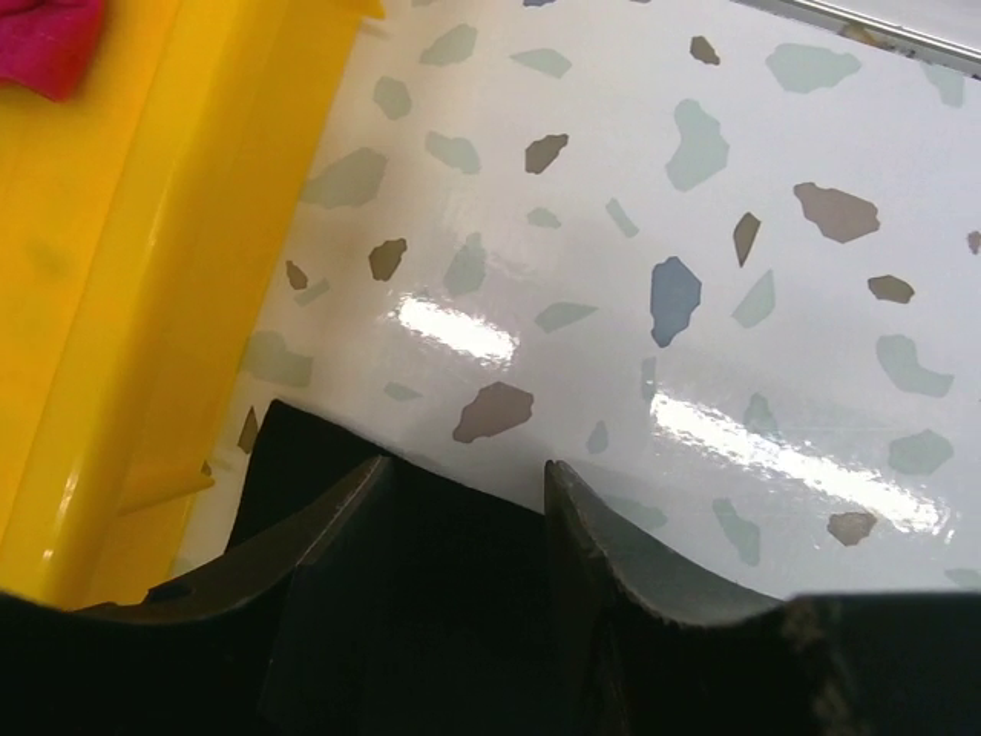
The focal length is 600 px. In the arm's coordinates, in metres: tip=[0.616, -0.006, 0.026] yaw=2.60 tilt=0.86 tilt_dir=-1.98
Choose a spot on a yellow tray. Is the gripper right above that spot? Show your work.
Yellow tray: at (169, 230)
Spot straight below the gripper: (473, 466)
Gap right in the image ≈ -0.041 m
Gap up in the image ≈ 0.047 m
Image right, in the arm's axes = (cos(yaw), sin(yaw)) = (cos(2.60), sin(2.60)) = (-0.857, 0.516)
Image up, in the arm's axes = (-sin(yaw), cos(yaw)) = (-0.516, -0.857)
Move = gap right × image right + gap up × image up = -0.041 × (-0.857, 0.516) + 0.047 × (-0.516, -0.857) = (0.011, -0.061) m
New position = tip + move = (0.616, -0.006) + (0.011, -0.061) = (0.627, -0.067) m
Distance to move = √(0.011² + (-0.061)²) = 0.062 m
Lined up (within 0.02 m)? 0.062 ≥ 0.02, so no
